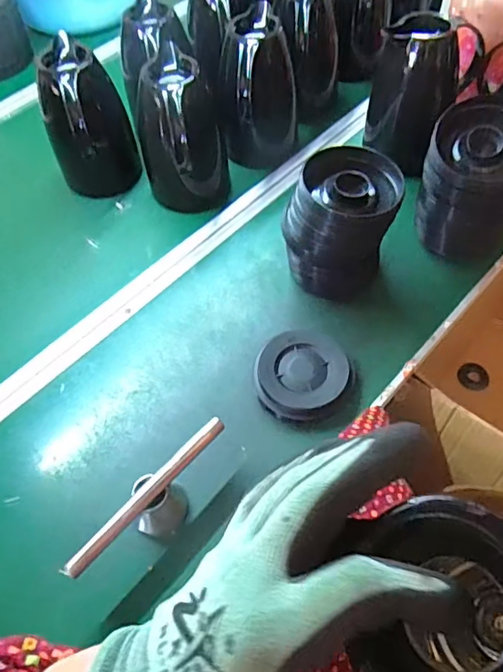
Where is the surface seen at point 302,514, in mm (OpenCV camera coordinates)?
(20, 69, 201)

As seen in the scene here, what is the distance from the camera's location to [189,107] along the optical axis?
0.736 metres

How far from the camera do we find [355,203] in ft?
2.076

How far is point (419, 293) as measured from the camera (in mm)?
715

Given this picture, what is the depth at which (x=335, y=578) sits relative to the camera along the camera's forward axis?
18.4 cm

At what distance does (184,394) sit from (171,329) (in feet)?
0.312

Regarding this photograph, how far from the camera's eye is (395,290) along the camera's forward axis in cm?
72.1

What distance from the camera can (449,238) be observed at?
735 millimetres

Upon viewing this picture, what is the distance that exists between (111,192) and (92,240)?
8.5 centimetres

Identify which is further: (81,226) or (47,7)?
(47,7)

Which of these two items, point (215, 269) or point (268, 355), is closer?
point (268, 355)

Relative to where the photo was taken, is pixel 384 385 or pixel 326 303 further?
pixel 326 303

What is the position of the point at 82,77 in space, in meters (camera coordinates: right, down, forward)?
(-0.234, -0.358, 0.722)

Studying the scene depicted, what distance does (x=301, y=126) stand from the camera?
894mm

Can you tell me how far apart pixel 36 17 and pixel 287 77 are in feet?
2.178

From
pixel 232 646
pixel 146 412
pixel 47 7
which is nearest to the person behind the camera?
pixel 232 646

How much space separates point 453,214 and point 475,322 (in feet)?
1.683

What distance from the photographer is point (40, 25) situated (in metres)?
1.128

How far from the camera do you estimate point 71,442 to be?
2.042 ft

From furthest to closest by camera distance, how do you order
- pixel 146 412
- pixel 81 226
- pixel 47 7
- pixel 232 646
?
pixel 47 7 > pixel 81 226 > pixel 146 412 > pixel 232 646

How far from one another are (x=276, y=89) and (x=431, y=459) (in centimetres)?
59.4

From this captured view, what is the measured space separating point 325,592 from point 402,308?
56.7 centimetres

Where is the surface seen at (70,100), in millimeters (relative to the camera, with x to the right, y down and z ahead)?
(-244, -316, 699)
